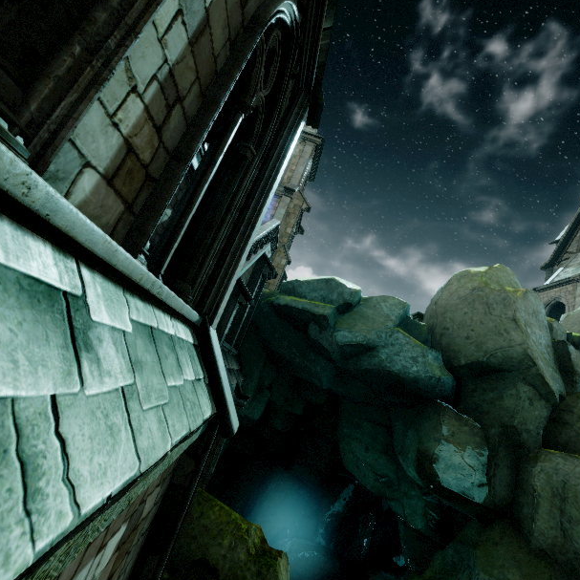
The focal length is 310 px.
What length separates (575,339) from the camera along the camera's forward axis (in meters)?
15.2

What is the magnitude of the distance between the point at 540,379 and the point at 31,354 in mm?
13848

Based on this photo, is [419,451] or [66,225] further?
[419,451]

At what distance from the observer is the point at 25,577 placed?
0.93 m

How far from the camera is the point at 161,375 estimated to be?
2.65 meters

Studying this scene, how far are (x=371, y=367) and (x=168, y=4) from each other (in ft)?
44.6

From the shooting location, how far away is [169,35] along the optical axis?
2089 millimetres

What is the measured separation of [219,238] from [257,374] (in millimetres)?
13175

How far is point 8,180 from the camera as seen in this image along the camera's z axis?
3.88 feet

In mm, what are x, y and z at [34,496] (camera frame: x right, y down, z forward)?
(-860, 695, 1026)

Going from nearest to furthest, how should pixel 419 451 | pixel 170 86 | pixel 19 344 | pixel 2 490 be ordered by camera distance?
pixel 2 490 < pixel 19 344 < pixel 170 86 < pixel 419 451

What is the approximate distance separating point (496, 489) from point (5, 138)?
14.7 m

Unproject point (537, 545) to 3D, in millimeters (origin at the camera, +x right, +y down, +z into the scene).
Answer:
(7432, 7669, 9466)

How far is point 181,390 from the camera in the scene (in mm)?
3122

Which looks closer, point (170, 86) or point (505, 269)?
point (170, 86)

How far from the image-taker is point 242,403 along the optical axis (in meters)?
9.44

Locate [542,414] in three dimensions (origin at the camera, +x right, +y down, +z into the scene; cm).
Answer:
(870, 429, 1080)

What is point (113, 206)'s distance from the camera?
86.0 inches

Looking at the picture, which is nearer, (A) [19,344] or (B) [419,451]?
(A) [19,344]

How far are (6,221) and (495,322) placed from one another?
1375cm

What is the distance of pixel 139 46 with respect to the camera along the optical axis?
187 centimetres

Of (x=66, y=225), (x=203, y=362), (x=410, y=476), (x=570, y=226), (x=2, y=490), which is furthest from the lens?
(x=570, y=226)

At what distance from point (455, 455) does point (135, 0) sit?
13993 mm
